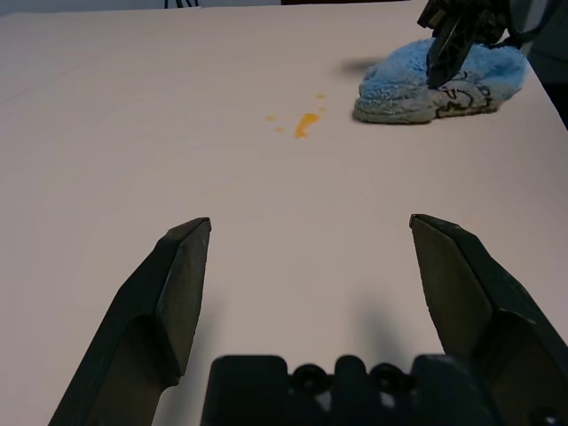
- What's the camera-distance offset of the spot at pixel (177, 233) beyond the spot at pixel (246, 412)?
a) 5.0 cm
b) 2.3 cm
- a)
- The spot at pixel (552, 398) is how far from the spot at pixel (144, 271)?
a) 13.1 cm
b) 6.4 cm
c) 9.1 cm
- c)
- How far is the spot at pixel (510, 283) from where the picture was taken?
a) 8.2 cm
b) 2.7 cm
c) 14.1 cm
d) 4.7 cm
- a)
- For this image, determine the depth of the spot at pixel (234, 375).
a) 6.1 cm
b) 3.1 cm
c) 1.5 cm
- a)
